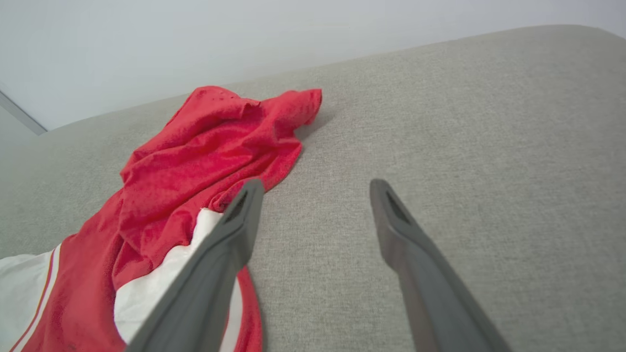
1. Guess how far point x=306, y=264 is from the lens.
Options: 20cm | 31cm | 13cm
20cm
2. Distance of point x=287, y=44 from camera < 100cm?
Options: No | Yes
Yes
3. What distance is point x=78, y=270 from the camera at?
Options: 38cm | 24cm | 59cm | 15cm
24cm
